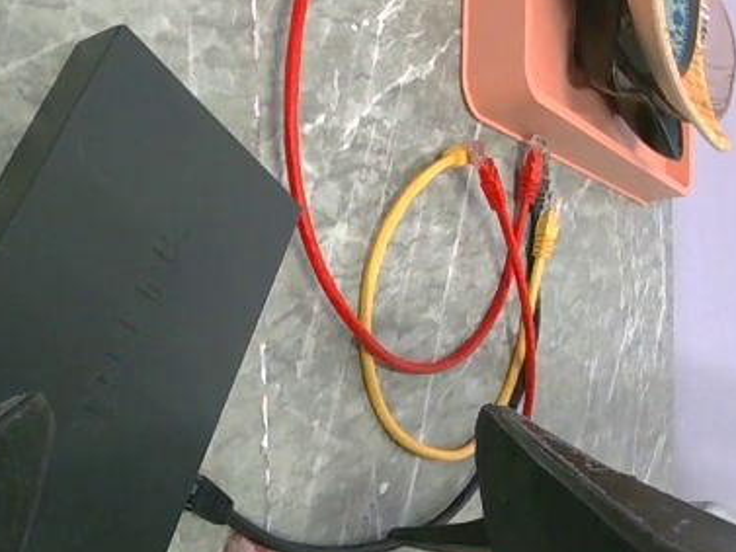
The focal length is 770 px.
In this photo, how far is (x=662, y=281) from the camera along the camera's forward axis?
77.3 cm

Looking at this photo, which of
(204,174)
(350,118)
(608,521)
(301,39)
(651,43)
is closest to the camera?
(608,521)

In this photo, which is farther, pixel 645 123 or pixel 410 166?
pixel 645 123

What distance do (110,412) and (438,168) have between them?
24.4 cm

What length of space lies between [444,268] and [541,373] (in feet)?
0.488

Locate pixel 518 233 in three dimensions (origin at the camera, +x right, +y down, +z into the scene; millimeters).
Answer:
(94, -27, 500)

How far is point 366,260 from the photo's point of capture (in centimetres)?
37.8

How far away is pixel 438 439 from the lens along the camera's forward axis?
0.428m

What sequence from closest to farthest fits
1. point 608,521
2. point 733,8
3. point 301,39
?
1. point 608,521
2. point 301,39
3. point 733,8

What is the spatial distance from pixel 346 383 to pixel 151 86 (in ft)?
0.568

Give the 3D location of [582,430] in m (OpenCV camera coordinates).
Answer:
(0.164, 0.119, 0.599)

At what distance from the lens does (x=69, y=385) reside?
0.213 m

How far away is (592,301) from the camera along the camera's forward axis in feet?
2.031

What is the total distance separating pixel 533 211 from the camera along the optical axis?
1.711 ft

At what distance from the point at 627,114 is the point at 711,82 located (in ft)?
0.298

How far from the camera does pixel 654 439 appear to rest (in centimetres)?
74.3

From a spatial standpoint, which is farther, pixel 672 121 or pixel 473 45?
pixel 672 121

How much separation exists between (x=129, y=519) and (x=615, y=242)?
0.530 m

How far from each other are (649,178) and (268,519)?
0.458 meters

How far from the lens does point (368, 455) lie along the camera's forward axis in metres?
0.374

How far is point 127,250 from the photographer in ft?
0.762

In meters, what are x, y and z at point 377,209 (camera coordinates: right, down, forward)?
(0.004, -0.033, 0.387)

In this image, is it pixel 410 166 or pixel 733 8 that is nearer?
pixel 410 166
